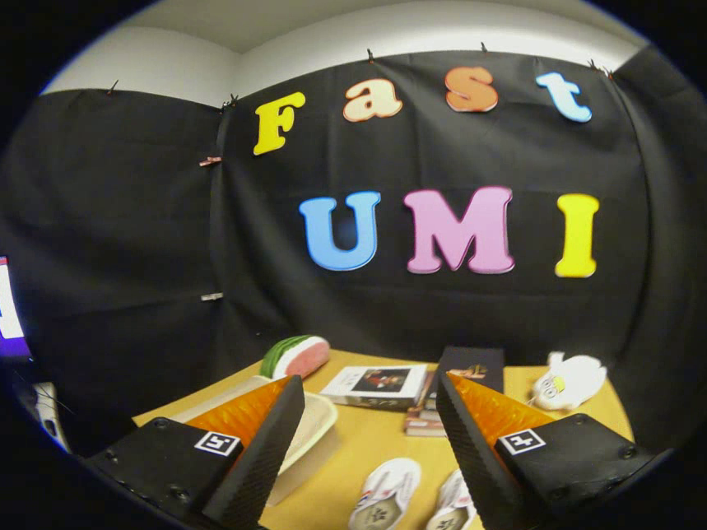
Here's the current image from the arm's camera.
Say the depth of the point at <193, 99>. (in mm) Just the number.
1073

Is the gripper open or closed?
The gripper is open.

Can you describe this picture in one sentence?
A gripper with two fingers reaches over a table holding white shoes, books, a bin and plush toys, in front of black cloth with colourful letters that spell "Fast UMI".

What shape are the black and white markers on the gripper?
They are square.

